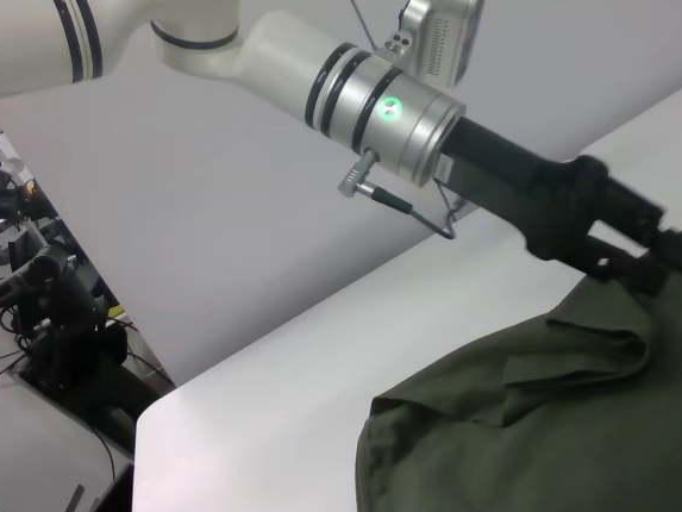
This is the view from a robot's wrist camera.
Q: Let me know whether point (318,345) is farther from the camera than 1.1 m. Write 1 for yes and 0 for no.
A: 0
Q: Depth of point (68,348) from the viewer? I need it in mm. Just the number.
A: 1574
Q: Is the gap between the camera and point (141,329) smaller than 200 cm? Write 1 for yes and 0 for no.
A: 1
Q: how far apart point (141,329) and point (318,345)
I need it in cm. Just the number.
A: 21.8
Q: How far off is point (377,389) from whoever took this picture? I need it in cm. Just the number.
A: 61.3
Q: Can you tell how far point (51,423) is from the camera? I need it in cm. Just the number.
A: 158.3
